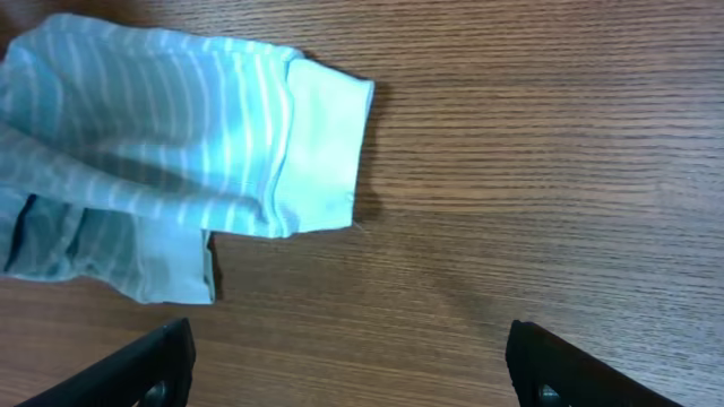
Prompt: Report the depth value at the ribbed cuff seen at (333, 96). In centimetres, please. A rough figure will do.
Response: 15 cm.

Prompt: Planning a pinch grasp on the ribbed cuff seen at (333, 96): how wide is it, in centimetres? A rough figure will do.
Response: 3 cm.

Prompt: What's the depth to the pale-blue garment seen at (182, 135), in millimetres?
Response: 170 mm.

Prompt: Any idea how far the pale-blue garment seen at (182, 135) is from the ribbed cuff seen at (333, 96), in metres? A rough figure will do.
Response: 0.07 m.

